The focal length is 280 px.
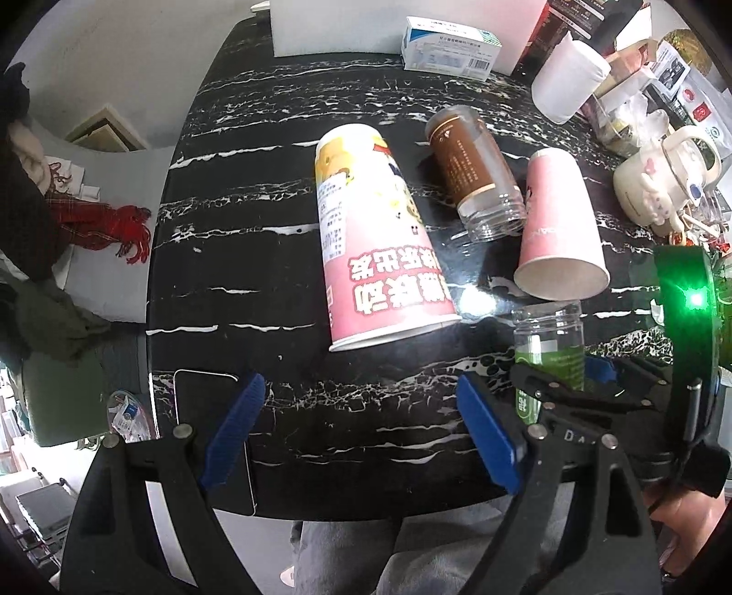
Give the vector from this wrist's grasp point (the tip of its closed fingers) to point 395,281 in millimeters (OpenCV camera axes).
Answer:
(19, -41, 23)

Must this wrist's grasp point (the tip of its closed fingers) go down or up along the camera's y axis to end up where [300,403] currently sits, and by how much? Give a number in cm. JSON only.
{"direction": "down", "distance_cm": 5.9}

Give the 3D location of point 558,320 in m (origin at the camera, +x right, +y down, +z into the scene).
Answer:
(0.139, 0.019, 0.162)

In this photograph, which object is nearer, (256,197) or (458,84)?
(256,197)

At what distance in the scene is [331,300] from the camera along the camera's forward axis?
174 millimetres

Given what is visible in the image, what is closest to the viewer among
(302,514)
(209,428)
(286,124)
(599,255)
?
(209,428)

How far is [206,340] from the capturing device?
227 mm

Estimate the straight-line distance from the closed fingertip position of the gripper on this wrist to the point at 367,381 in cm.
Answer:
10.4

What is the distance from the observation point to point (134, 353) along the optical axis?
82.8 centimetres

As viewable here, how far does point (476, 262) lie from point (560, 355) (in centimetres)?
11.9

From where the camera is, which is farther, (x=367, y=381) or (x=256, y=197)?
(x=256, y=197)

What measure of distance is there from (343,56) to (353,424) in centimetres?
44.8

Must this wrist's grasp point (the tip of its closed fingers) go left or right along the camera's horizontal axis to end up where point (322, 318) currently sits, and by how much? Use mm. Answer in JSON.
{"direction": "left", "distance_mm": 32}

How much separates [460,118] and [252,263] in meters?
0.228

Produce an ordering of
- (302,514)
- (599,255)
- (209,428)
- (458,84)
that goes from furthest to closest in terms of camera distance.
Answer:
1. (458,84)
2. (302,514)
3. (599,255)
4. (209,428)

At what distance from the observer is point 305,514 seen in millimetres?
204

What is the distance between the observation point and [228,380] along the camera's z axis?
21.7cm

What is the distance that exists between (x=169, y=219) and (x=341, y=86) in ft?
0.841

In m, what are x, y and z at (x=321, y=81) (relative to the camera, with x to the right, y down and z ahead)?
(-0.050, -0.266, 0.279)

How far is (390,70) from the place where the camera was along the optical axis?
287 millimetres

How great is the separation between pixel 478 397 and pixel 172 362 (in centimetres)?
26.2

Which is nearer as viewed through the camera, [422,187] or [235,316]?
[235,316]

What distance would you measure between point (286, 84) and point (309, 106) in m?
0.063

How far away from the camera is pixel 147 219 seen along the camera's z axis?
541 millimetres

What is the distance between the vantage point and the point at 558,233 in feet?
0.577

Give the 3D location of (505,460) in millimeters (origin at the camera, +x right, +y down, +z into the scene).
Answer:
(43, 50, 65)

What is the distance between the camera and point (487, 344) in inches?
9.22
